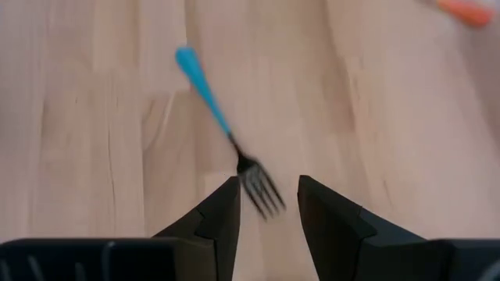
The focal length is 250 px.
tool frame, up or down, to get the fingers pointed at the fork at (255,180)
It's down in the gripper's frame.
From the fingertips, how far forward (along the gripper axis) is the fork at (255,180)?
Roughly 85 mm ahead of the tips.
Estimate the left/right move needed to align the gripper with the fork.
About 5 mm left.
